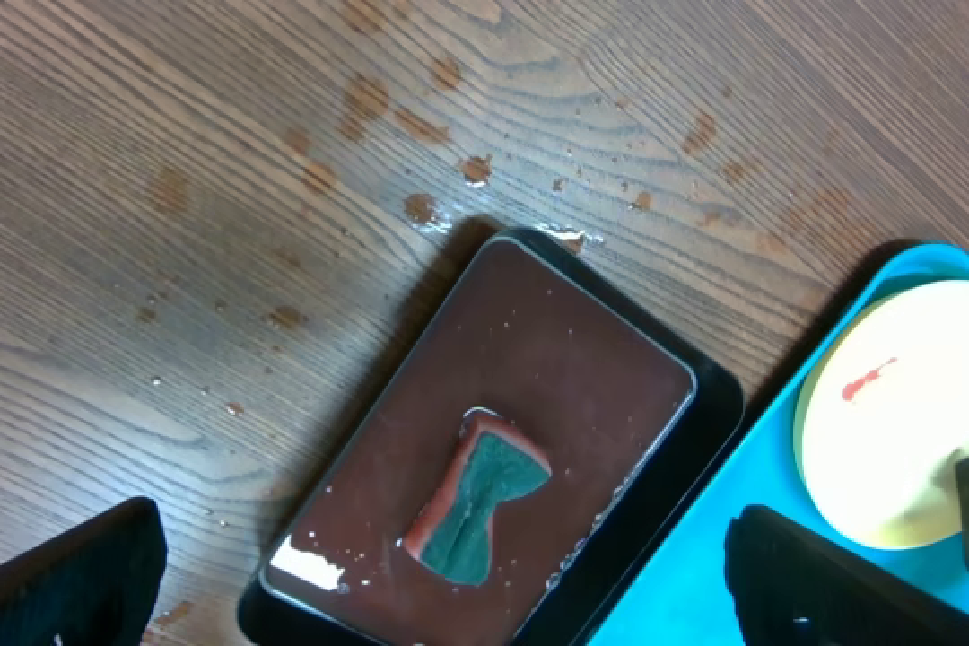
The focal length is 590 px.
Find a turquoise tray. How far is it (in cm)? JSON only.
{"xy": [673, 609], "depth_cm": 40.3}
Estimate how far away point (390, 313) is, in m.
0.328
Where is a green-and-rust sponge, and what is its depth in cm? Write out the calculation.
Position in the image: (499, 467)
Edge pixels: (431, 570), (516, 431)
Size in the image = sqrt((516 - 431)**2 + (570 - 431)**2) = 163 px
Physical size ~ 9.3 cm
Depth = focal length * physical size / size in the image = 590 * 9.3 / 163 = 33.7 cm
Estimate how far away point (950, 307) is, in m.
0.376
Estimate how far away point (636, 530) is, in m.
0.366
